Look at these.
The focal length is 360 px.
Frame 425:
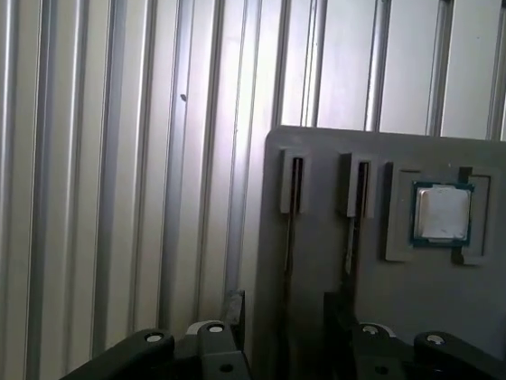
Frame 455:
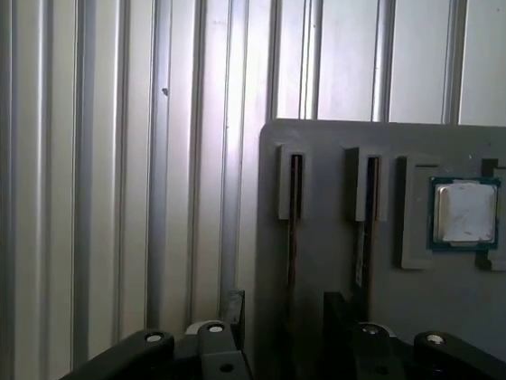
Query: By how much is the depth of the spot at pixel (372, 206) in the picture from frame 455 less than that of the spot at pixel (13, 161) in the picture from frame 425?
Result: 40 millimetres.
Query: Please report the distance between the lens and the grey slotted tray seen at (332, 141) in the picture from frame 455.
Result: Roughly 182 millimetres.
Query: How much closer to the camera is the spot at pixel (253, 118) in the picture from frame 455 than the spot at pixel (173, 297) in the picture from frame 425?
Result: 32 millimetres.
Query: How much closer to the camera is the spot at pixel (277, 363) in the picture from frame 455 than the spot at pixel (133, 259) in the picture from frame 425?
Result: 31 millimetres.
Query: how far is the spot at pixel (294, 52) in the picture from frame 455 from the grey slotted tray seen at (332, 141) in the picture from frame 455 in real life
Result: Roughly 52 millimetres.
